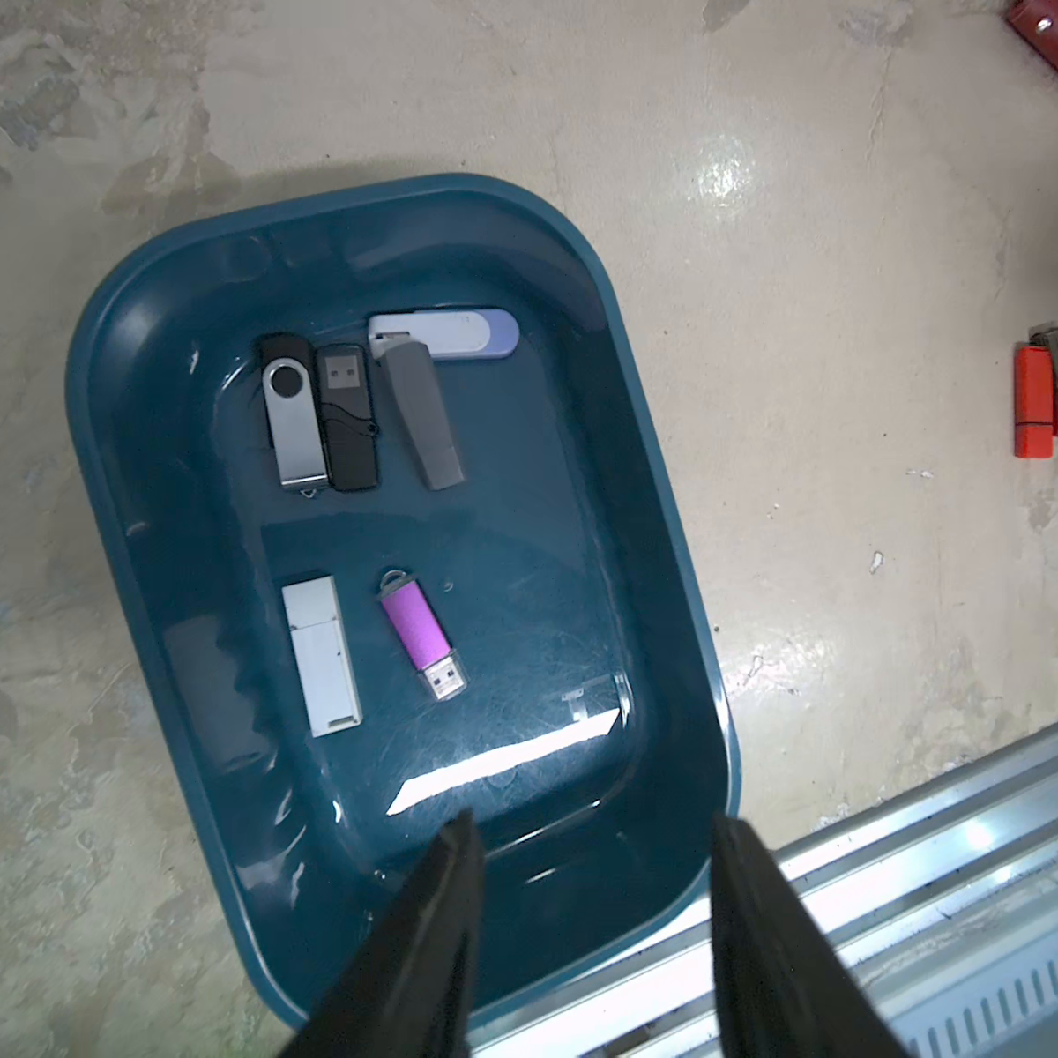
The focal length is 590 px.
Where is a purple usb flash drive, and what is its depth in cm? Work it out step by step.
Location: (407, 607)
Endpoints: (388, 572), (453, 695)
Span in pixels = sqrt((453 - 388)^2 + (695 - 572)^2) = 139 px
Physical span ≈ 5.4 cm
Depth = focal length * physical span / span in pixels = 590 * 5.4 / 139 = 22.9 cm
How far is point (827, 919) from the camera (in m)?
0.284
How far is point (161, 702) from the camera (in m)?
0.166
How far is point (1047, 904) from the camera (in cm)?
31.3
